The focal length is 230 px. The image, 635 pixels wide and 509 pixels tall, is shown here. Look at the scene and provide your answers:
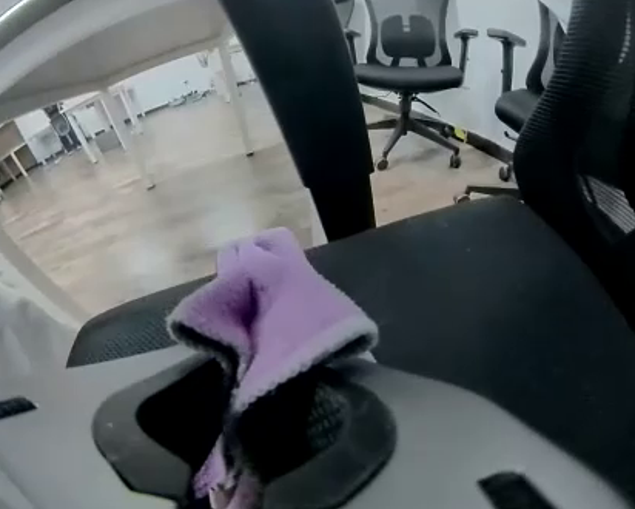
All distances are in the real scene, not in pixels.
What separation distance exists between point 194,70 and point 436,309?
5.059 meters

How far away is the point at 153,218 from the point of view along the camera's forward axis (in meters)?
1.014

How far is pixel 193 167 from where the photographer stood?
4.430ft

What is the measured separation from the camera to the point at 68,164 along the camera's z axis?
6.558ft

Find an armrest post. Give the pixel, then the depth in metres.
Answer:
(278, 48), 0.094 metres

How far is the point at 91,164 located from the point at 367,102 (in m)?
3.166

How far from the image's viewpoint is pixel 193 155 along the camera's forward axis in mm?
1489

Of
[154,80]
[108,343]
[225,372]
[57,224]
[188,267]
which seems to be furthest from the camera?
[154,80]

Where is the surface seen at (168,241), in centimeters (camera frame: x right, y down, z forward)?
(-65.4, -4.7, 89.6)

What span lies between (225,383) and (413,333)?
100 millimetres

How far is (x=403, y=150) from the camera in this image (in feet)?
4.110

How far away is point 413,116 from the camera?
1293mm

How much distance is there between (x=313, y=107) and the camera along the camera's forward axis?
12.5 centimetres

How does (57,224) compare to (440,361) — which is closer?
(440,361)

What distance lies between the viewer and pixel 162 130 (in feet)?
6.871

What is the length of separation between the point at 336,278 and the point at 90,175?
9.297 ft

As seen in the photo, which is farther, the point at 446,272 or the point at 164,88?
the point at 164,88

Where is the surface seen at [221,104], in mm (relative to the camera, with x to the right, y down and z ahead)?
(-1194, -1998, 2512)
